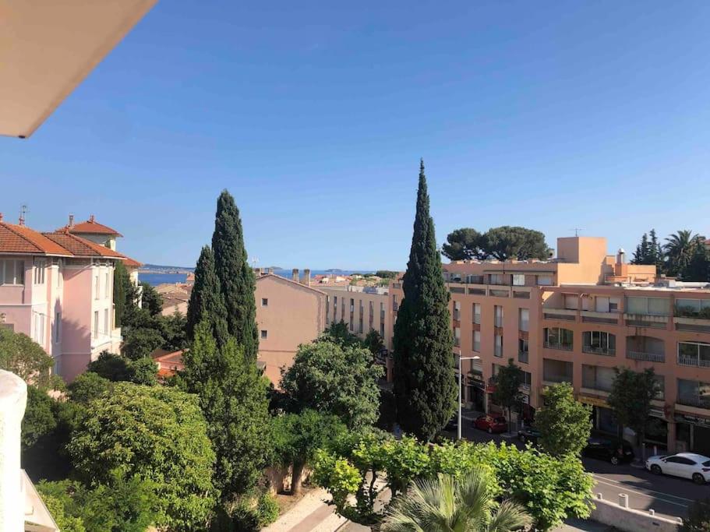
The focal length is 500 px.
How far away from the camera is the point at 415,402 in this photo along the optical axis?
1073 inches

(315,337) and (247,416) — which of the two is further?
(315,337)

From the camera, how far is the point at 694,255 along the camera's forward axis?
56469 mm

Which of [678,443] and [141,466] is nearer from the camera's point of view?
[141,466]

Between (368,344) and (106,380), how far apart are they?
14388 mm

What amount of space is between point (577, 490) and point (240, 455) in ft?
35.9

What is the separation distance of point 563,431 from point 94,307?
79.6 ft

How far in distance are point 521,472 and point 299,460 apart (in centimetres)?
1101

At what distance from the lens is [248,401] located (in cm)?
1839

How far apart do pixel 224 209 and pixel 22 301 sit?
39.5 feet

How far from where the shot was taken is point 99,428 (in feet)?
44.9

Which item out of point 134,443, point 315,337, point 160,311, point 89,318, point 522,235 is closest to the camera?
point 134,443

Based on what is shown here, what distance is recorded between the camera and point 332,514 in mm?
19703

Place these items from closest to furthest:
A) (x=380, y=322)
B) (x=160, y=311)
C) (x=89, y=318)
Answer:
(x=89, y=318) → (x=160, y=311) → (x=380, y=322)

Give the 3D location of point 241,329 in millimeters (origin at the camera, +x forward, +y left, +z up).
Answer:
(28609, 6472, -3616)

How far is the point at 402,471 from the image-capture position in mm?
13672

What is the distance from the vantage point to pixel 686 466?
24.5 meters

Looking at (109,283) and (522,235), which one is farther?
(522,235)

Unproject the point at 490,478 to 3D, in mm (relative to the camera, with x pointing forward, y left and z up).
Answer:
(12023, -3264, -5121)

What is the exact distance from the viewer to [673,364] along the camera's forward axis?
94.5 ft

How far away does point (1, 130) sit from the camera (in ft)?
7.58

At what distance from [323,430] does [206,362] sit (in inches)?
233

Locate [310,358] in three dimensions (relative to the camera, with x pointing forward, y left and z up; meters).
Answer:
(24.61, 2.19, -4.57)
